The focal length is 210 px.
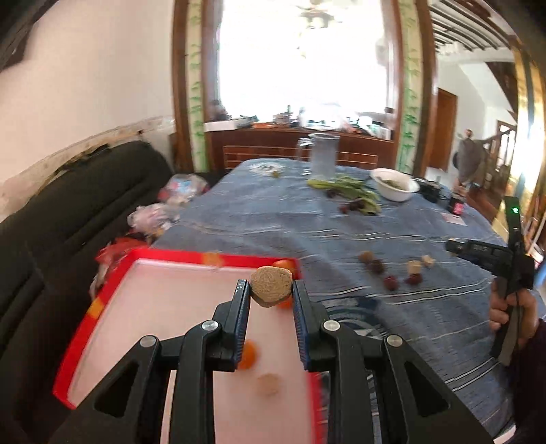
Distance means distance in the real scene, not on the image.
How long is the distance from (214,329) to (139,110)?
5.366ft

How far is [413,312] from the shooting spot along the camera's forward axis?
229mm

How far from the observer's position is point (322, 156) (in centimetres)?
55.6

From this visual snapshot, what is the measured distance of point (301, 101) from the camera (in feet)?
3.99

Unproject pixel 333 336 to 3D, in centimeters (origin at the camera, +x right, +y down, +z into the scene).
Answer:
(2.4, 4.0, 7.1)

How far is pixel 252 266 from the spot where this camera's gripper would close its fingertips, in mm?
171

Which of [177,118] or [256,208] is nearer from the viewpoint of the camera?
[256,208]

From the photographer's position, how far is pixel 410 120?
1.05m

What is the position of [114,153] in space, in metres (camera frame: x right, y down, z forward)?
(-0.852, -0.426, 0.854)

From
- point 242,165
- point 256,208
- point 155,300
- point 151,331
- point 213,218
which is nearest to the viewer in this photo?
point 151,331

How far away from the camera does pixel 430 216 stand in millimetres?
455

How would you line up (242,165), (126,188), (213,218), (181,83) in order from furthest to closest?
(181,83)
(126,188)
(242,165)
(213,218)

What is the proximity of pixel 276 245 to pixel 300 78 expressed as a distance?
1.30 meters

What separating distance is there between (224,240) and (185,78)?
58.14 inches

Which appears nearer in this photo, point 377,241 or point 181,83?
point 377,241

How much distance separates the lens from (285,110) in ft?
4.16

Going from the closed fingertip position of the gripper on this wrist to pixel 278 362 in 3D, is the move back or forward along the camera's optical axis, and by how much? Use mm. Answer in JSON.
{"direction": "forward", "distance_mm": 55}

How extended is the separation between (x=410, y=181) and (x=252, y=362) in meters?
0.63

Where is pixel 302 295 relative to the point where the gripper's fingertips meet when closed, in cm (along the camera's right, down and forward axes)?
(1.6, -0.3, -3.0)

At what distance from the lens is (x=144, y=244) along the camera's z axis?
0.72m

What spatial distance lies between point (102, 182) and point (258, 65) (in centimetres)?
121.9

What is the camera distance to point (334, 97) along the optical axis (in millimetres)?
1156

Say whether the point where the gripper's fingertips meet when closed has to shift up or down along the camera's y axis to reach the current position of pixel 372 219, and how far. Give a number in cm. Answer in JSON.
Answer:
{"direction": "up", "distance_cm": 6.1}

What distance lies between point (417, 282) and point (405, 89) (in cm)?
135.2

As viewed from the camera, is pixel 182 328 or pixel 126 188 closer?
pixel 182 328

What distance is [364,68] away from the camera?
99.7 centimetres

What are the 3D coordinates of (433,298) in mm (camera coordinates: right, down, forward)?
(253, 104, 243)
